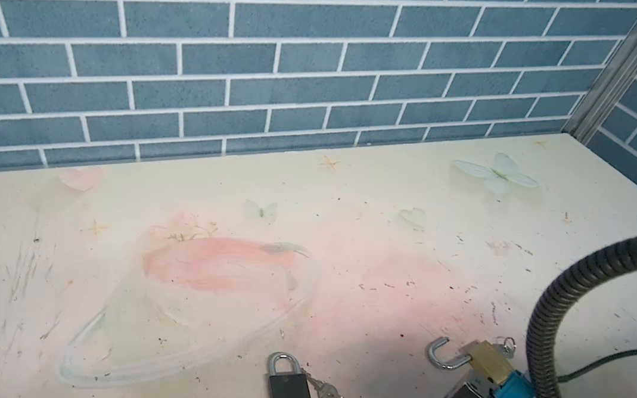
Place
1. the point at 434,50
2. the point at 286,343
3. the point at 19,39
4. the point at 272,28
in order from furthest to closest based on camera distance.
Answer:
1. the point at 434,50
2. the point at 272,28
3. the point at 19,39
4. the point at 286,343

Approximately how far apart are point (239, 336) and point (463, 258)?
0.940ft

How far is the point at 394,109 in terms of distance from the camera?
0.679m

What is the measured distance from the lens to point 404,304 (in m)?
0.431

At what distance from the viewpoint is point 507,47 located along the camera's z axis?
69.3 centimetres

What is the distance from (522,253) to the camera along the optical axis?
53.6 cm

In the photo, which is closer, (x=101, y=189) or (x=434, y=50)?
(x=101, y=189)

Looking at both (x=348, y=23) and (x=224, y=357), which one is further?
(x=348, y=23)

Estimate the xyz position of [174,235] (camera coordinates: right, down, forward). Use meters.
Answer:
(-0.164, 0.039, 0.431)

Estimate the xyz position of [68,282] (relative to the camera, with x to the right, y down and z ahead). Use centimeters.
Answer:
(-24.8, 7.6, 35.2)

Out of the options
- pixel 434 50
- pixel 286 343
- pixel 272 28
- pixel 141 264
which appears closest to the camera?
pixel 286 343

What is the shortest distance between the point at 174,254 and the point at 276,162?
21.4cm

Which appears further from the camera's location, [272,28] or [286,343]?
[272,28]

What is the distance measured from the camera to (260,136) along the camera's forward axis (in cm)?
61.3

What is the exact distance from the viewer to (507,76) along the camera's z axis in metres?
0.728

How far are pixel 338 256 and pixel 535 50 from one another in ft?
1.530

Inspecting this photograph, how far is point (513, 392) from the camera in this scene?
0.206m

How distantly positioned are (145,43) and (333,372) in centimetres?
40.6

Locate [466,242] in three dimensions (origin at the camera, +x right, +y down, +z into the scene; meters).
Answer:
(0.173, 0.055, 0.529)

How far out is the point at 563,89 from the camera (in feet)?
2.599

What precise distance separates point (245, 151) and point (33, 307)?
0.365 m

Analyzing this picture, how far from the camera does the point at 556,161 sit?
724mm

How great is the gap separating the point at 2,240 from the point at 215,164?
0.270 m
